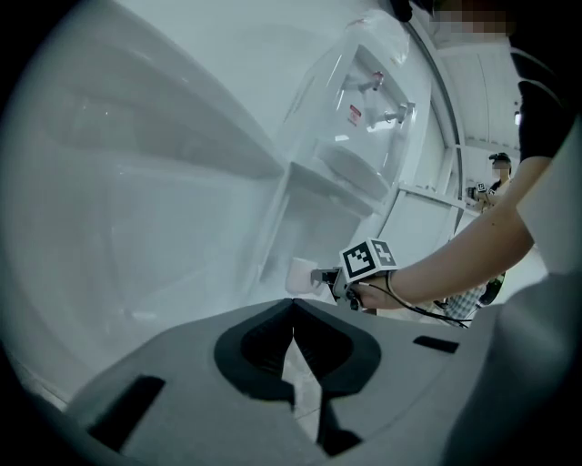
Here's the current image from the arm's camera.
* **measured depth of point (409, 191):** 82.1 centimeters
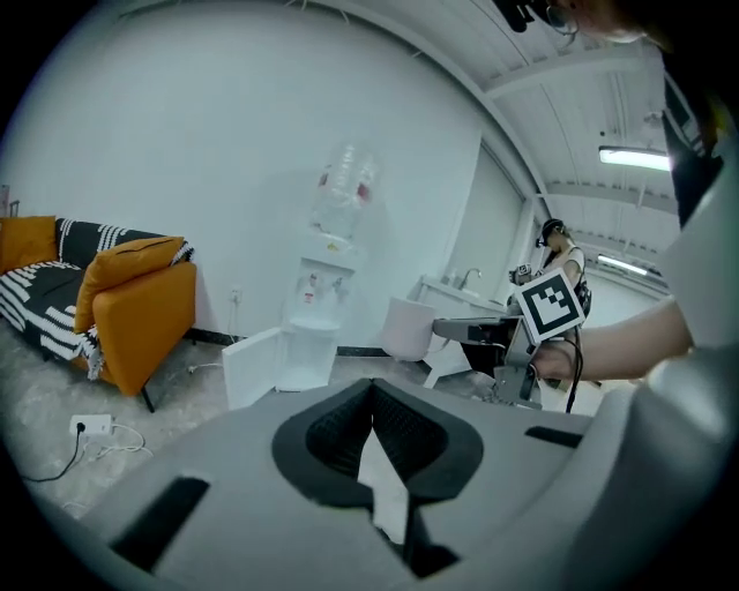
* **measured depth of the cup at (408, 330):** 25.6 centimeters
